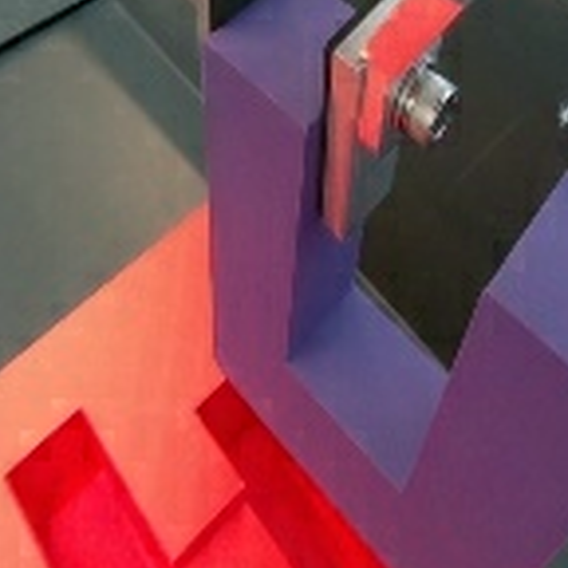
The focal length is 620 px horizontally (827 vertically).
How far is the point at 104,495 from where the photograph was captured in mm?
274

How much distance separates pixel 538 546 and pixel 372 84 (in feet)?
0.26

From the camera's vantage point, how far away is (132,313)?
0.27 meters

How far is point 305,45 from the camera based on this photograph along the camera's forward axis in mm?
133

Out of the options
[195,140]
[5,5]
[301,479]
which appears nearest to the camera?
[301,479]

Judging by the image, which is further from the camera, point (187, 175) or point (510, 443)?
point (187, 175)

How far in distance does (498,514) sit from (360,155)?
0.07 meters

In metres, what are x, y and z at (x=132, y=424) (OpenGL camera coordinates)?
(-0.060, -0.042, -0.242)

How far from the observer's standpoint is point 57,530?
0.868ft

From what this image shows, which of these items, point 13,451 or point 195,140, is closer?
point 13,451

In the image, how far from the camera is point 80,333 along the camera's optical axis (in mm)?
259

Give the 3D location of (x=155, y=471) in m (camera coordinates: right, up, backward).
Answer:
(-0.049, -0.054, -0.234)

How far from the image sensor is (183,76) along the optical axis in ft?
1.36

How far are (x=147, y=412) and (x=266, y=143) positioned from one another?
13.6 cm

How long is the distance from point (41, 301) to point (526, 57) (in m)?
0.25

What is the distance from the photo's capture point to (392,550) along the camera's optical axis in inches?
7.08

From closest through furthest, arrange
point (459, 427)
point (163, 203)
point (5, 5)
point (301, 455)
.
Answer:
1. point (459, 427)
2. point (301, 455)
3. point (163, 203)
4. point (5, 5)

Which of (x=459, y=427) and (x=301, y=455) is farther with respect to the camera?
(x=301, y=455)

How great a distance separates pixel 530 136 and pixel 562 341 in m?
0.18

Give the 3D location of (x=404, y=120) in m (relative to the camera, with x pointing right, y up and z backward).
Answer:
(0.023, 0.023, -0.117)

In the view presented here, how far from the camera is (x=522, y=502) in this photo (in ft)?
0.42

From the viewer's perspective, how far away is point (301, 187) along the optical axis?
5.19 inches

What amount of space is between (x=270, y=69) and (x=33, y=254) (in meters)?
0.26
